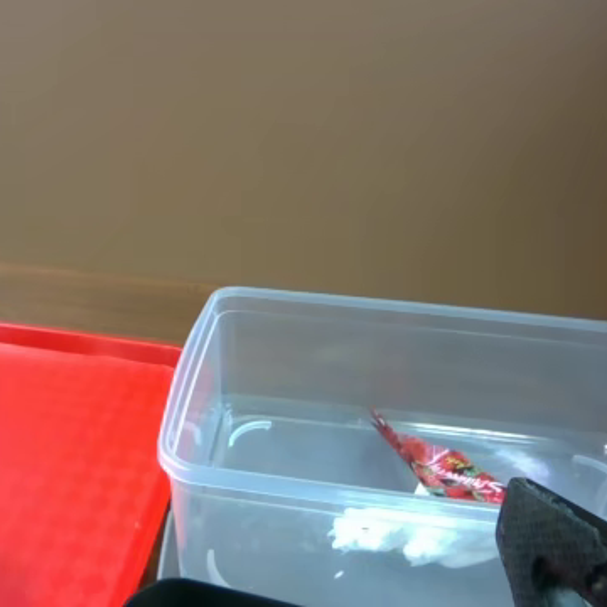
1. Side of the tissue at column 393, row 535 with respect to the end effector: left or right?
right
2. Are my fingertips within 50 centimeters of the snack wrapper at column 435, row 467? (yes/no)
yes
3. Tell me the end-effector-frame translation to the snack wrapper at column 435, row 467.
right by 11.8 centimeters, down by 15.4 centimeters, forward by 18.4 centimeters
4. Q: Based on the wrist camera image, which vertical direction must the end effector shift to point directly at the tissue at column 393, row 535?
down
